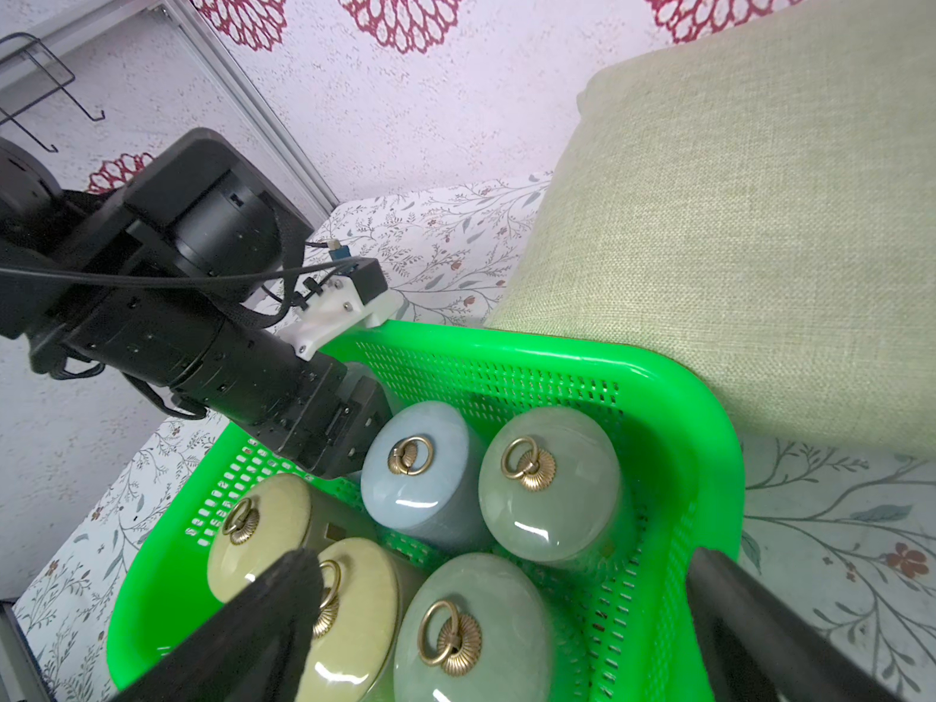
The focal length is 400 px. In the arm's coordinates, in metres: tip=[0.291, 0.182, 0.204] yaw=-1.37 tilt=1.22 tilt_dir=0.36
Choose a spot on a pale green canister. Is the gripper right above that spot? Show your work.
Pale green canister: at (473, 636)
Going straight down, the gripper lands at: (637, 666)
Gap right in the picture ≈ -0.055 m
Gap up in the picture ≈ 0.003 m
Picture right, in the arm's axes = (cos(yaw), sin(yaw)) = (cos(-1.37), sin(-1.37)) = (0.199, -0.980)
Picture up, in the arm's axes = (-sin(yaw), cos(yaw)) = (0.980, 0.199)
Move = gap right × picture right + gap up × picture up = -0.055 × (0.199, -0.980) + 0.003 × (0.980, 0.199) = (-0.008, 0.054) m
Target = tip + move = (0.291, 0.182) + (-0.008, 0.054) = (0.283, 0.236) m
Distance to move = √((-0.008)² + 0.054²) = 0.055 m
Lined up (within 0.02 m)? 0.055 ≥ 0.02, so no
